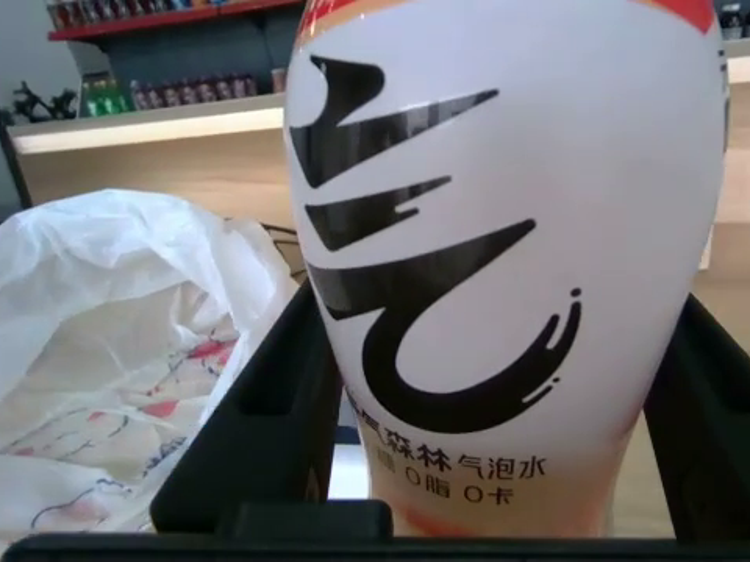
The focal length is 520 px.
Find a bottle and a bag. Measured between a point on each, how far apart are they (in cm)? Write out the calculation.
Bottle: pixel (502, 266), depth: about 6.8 cm
Bag: pixel (124, 291), depth: about 47.9 cm
Offset across the image: about 31.1 cm
Depth offset = 47.9 - 6.8 = 41.1 cm
Total distance = sqrt(offset across the image^2 + depth offset^2) = sqrt(31.1^2 + 41.1^2) = 51.5 cm
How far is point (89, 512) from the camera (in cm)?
29.9
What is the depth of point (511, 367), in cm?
7.6
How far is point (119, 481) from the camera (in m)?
0.318
